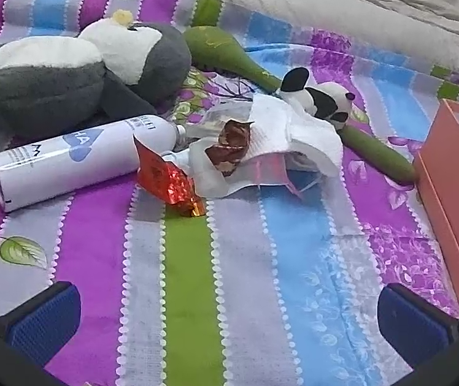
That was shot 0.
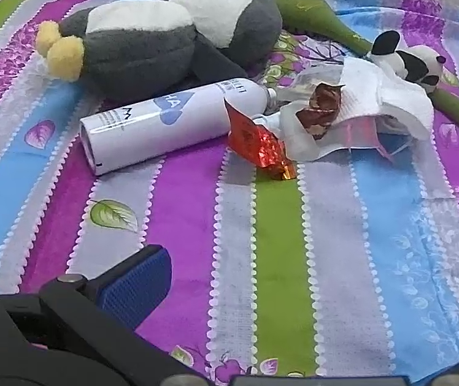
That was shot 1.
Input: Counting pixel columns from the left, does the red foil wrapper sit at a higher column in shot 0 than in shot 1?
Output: no
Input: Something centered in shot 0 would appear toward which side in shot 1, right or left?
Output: right
